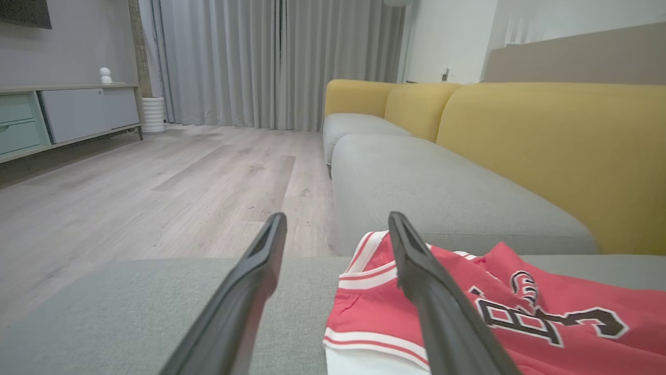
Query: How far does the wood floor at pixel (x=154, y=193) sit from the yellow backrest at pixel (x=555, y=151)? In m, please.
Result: 1.71 m.
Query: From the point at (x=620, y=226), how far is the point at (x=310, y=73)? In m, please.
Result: 3.22 m.
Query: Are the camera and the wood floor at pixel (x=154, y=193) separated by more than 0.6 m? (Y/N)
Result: Y.
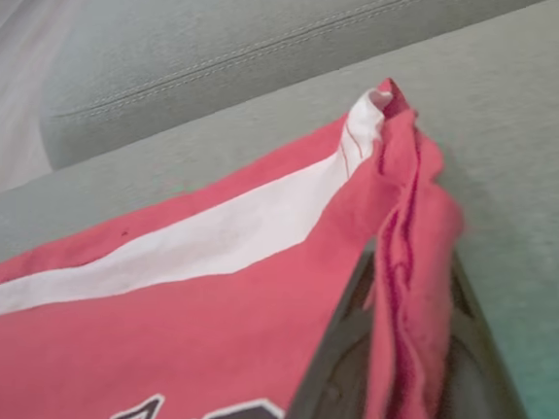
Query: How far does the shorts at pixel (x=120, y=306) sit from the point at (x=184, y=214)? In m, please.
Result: 0.04 m.
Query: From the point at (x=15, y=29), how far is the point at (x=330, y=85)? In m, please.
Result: 1.99 m.
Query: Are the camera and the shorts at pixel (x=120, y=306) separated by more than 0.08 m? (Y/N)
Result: Y.
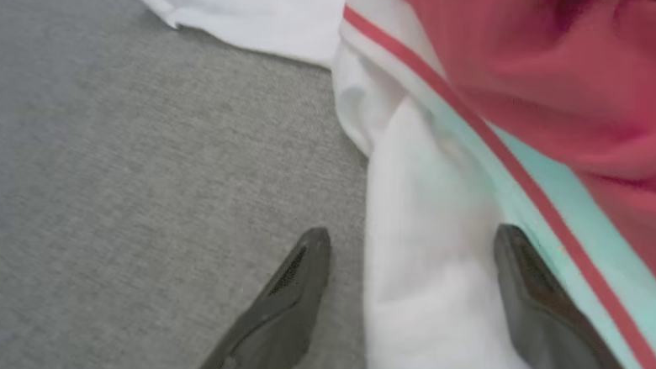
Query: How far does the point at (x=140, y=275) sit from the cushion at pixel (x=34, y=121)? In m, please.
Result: 0.08 m.
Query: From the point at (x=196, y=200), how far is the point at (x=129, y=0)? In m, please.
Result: 0.12 m.
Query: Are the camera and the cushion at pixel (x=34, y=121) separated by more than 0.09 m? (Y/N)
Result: Y.
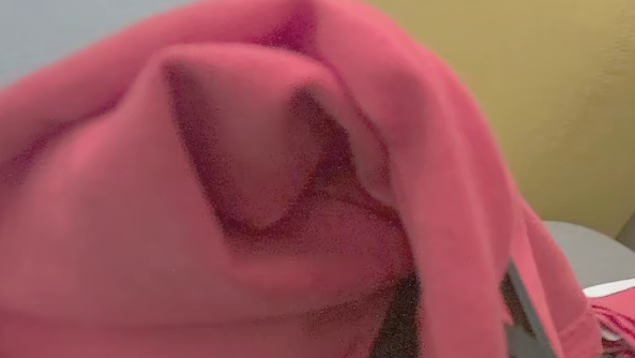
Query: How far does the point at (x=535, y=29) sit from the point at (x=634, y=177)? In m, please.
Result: 0.26 m.
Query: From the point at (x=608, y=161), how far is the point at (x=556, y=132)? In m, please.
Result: 0.09 m.
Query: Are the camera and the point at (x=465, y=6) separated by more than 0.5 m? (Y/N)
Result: Y.
